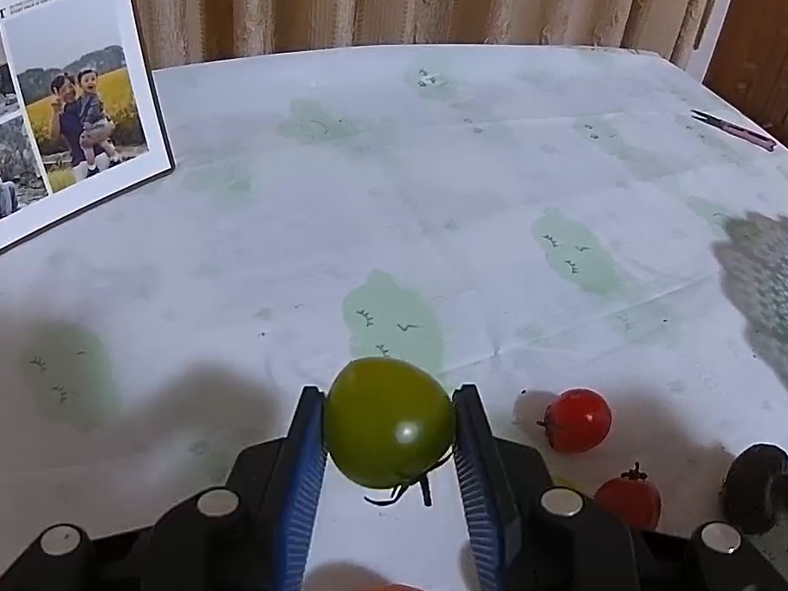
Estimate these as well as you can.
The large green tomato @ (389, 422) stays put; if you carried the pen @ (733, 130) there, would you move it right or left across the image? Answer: Left
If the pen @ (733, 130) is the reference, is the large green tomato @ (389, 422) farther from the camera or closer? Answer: Closer
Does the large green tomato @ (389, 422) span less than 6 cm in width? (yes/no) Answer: Yes
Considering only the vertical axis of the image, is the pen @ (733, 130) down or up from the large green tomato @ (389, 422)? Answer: Up
